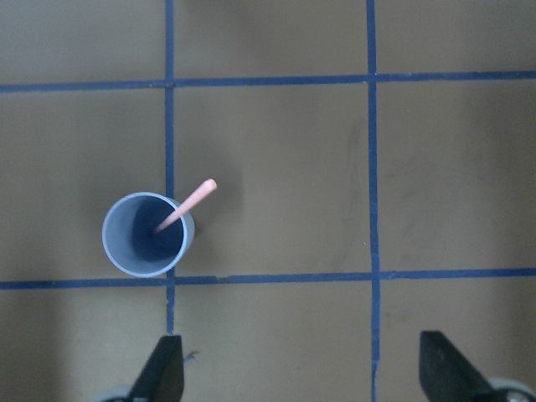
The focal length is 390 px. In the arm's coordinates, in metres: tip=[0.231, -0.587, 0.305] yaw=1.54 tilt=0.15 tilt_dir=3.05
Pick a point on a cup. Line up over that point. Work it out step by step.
Cup: pixel (149, 237)
Spot straight below the gripper: (279, 259)
Offset right in the image ≈ -0.154 m
Offset up in the image ≈ 0.030 m
Image right, in the arm's axes = (cos(yaw), sin(yaw)) = (cos(1.54), sin(1.54)) = (0.031, 1.000)
Image up, in the arm's axes = (-sin(yaw), cos(yaw)) = (-1.000, 0.031)
Move = offset right × image right + offset up × image up = -0.154 × (0.031, 1.000) + 0.030 × (-1.000, 0.031) = (-0.035, -0.153) m
Target = tip + move = (0.231, -0.587) + (-0.035, -0.153) = (0.196, -0.740) m
Length of the move = √((-0.035)² + (-0.153)²) = 0.157 m
Lined up before the move (within 0.02 m)? 0.157 ≥ 0.02, so no
